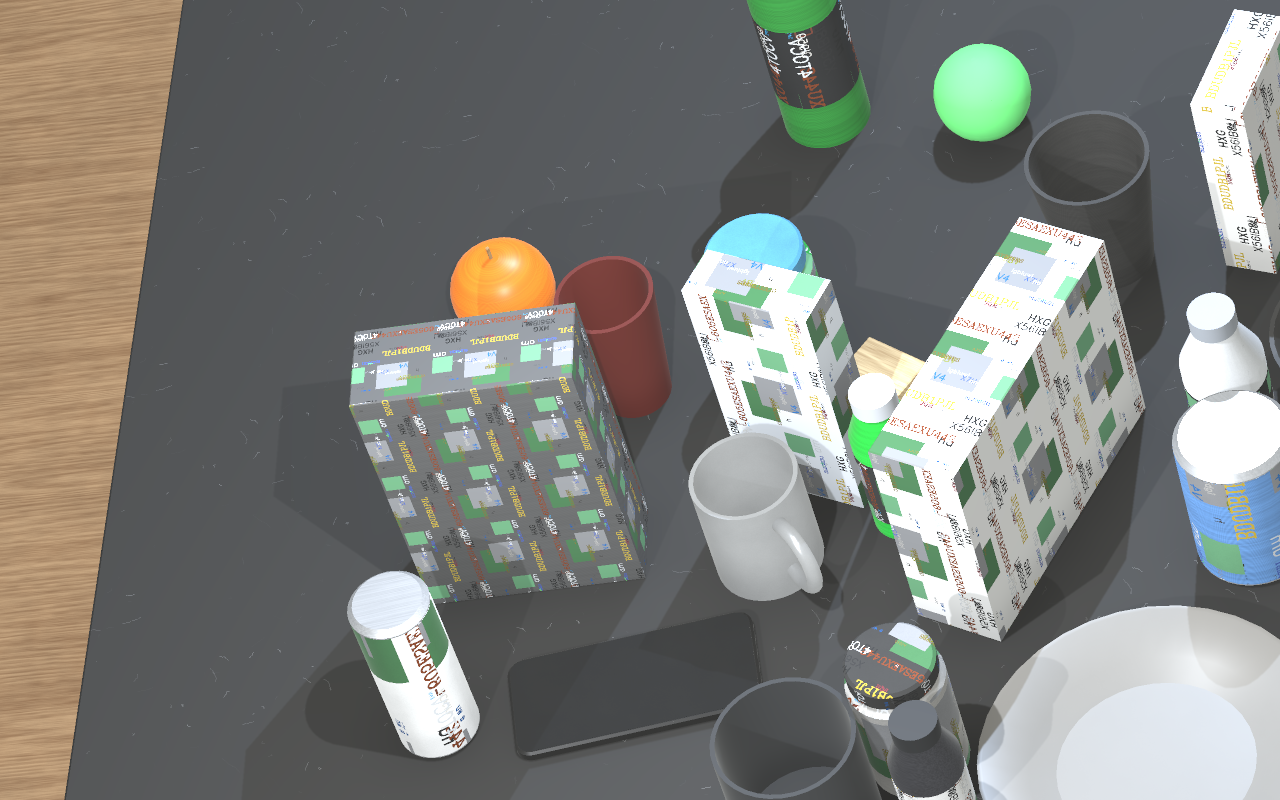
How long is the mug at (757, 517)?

Around 0.11 metres long.

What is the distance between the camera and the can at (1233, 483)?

I'd say 3.37 metres.

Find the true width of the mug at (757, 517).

About 0.07 metres across.

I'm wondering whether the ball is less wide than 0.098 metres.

Yes

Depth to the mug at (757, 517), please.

It's about 3.47 metres away.

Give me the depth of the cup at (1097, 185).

The depth is 3.64 metres.

